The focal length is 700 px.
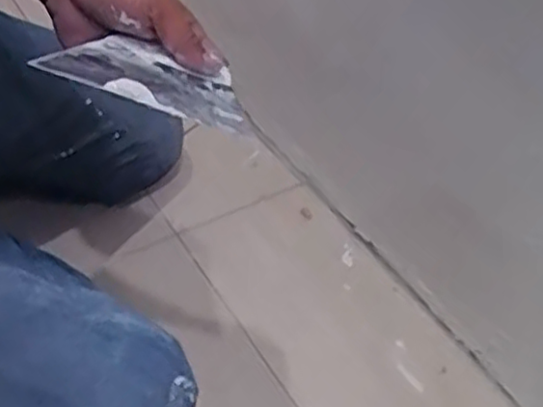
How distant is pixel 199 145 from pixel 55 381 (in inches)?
25.42

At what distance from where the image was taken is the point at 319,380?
71.6 cm

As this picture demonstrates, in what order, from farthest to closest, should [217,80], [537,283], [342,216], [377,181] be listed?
[342,216]
[377,181]
[537,283]
[217,80]

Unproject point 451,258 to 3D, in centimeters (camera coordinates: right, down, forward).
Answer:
(18.5, 5.7, 72.4)

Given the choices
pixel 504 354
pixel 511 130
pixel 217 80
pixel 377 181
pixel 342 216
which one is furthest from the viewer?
pixel 342 216

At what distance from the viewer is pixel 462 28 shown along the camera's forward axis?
0.55 metres

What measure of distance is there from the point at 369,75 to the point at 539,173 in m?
0.24

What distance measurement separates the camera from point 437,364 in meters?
0.75

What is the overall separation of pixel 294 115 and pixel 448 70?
32.7 cm

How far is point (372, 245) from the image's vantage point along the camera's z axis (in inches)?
33.30

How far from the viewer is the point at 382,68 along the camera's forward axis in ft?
2.32

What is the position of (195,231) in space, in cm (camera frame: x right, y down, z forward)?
(-9.7, 3.6, 88.5)

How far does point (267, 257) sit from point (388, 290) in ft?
0.50

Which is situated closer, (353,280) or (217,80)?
(217,80)

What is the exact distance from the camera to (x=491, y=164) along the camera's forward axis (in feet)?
1.96

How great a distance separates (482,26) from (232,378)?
414mm

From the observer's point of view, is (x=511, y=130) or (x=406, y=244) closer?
(x=511, y=130)

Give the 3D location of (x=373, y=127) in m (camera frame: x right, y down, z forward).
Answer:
(0.109, -0.081, 0.748)

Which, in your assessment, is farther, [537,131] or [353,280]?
[353,280]

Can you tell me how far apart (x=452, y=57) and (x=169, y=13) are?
24.3 cm

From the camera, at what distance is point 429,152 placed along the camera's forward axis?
0.68m

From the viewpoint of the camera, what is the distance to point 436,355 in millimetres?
754

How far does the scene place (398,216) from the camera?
0.77 metres
